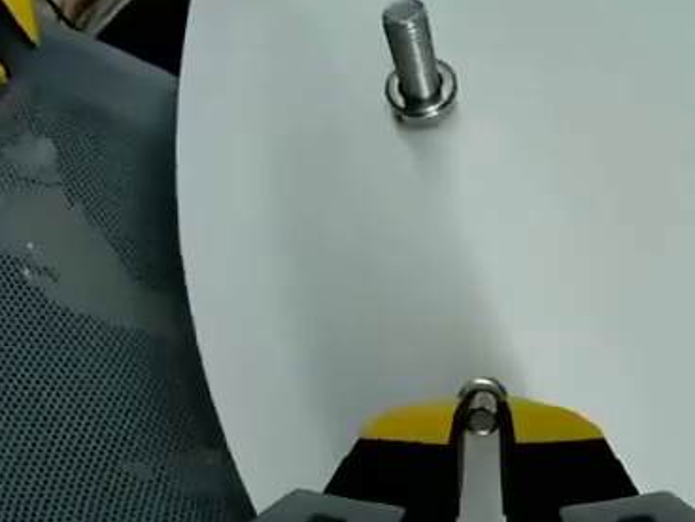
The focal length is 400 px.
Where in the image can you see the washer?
(482, 407)

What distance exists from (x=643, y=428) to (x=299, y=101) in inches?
9.98

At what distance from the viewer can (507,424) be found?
8.6 cm

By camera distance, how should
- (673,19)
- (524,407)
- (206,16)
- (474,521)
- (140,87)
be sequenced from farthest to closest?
1. (206,16)
2. (140,87)
3. (673,19)
4. (474,521)
5. (524,407)

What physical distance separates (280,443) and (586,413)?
14.0 centimetres

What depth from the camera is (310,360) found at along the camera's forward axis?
184 mm

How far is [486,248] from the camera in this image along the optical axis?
17.2 centimetres

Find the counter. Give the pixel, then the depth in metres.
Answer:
[684,150], 0.150 metres

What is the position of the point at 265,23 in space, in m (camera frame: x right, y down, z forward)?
(-0.076, -0.178, 0.270)

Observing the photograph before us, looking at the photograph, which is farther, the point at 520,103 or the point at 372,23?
the point at 372,23

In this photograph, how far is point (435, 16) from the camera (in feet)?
0.727

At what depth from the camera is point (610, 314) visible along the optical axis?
0.479ft

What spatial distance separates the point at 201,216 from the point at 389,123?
0.402 feet

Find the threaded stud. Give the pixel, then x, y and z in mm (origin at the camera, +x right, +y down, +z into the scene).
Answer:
[414,61], at (26, -87, 158)

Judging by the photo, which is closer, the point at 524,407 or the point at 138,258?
the point at 524,407

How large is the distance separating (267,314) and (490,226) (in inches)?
4.58

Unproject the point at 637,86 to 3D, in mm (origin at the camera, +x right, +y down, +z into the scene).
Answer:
(159, -100, 167)

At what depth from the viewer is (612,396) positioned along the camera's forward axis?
137 millimetres

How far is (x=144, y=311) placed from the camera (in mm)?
225

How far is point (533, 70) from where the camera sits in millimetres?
189
